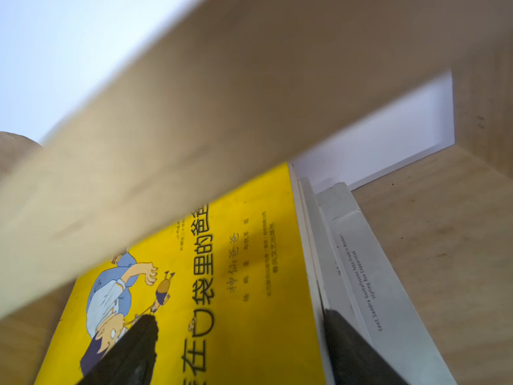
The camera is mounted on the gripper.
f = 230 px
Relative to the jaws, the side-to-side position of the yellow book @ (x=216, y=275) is one centimetre left.
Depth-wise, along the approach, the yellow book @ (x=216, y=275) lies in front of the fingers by three centimetres.
